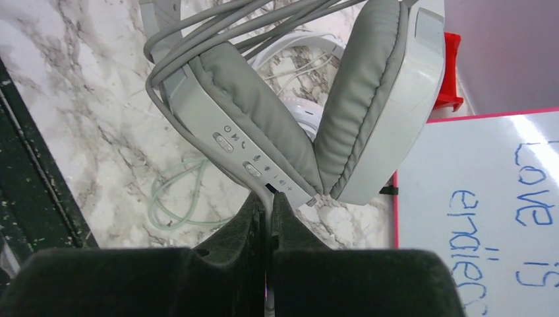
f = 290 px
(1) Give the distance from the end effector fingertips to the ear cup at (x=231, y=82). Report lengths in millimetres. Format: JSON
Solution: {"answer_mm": 63}
